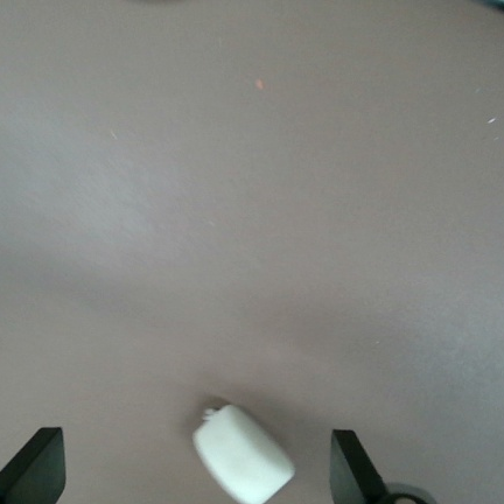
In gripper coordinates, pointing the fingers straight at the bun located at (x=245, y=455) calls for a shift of 2.2cm to the right and 5.1cm down.
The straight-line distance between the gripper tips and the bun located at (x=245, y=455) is 12.1cm.
